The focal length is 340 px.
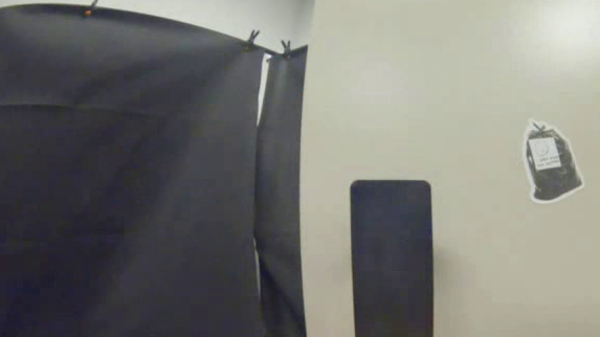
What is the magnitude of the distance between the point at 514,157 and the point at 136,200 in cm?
86.6

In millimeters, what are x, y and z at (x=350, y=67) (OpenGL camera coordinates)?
(24, 63, -177)

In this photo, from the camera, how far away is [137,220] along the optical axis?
2.627ft

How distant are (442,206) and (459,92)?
69 millimetres

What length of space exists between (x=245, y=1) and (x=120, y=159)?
1501 millimetres

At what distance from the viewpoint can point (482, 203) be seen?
0.447 feet

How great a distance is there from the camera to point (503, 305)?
0.388ft

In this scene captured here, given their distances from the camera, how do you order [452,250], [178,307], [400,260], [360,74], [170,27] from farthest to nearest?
[170,27] > [178,307] > [360,74] > [452,250] > [400,260]

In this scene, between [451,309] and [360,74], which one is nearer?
[451,309]

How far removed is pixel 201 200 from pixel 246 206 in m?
0.152

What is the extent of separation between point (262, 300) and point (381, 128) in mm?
942

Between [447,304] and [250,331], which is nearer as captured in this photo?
[447,304]

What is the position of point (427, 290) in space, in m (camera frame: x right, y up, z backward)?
(0.044, -0.049, -0.105)

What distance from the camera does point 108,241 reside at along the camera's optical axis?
75.9cm

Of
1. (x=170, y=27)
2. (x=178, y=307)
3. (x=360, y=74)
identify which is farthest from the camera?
(x=170, y=27)

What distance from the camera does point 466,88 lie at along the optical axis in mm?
156

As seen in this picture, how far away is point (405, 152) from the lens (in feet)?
0.510

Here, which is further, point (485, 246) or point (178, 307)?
point (178, 307)

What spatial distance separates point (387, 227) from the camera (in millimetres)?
113

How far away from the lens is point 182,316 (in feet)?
2.531

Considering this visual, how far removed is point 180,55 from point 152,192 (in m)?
0.475

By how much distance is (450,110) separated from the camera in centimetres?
15.5

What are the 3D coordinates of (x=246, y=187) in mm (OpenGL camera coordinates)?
(-165, -62, -1033)
